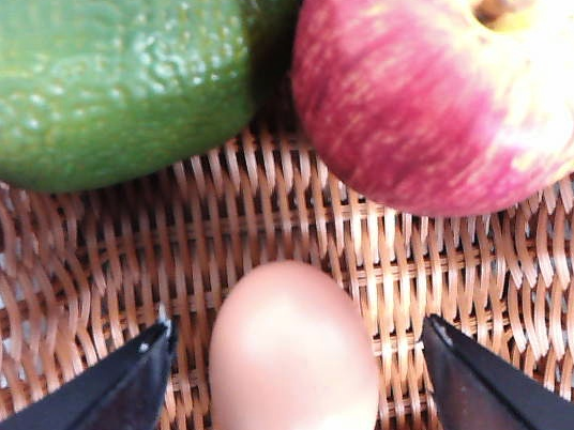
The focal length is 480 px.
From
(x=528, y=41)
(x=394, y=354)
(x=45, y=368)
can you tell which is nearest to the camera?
(x=528, y=41)

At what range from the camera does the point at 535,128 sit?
3.04 inches

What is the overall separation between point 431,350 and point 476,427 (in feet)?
0.080

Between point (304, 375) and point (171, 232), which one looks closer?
point (304, 375)

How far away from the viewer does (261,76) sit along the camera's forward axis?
11.1 cm

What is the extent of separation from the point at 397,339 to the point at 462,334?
42 millimetres

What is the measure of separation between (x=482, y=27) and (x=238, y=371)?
8.6cm

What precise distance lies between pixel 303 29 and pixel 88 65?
40 millimetres

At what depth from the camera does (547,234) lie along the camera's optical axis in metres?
0.137

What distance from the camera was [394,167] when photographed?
8.7 cm

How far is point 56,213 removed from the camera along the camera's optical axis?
14.1 cm

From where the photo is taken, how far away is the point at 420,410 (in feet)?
0.509

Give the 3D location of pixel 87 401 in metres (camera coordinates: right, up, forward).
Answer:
(-0.034, -0.032, 0.086)

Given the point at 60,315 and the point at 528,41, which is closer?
the point at 528,41

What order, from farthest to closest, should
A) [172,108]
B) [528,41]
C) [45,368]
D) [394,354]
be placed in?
[394,354] > [45,368] > [172,108] > [528,41]

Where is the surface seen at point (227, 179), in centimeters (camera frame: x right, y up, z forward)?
(-1.8, 1.1, 14.7)

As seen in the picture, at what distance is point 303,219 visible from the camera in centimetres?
14.7

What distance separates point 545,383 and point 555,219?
50 mm

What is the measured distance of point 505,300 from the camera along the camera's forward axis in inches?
6.00

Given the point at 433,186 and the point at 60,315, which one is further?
the point at 60,315

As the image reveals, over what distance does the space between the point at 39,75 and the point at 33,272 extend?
0.208 ft

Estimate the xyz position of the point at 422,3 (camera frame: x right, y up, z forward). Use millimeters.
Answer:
(21, 32, 74)

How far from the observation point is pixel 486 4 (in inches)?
2.94
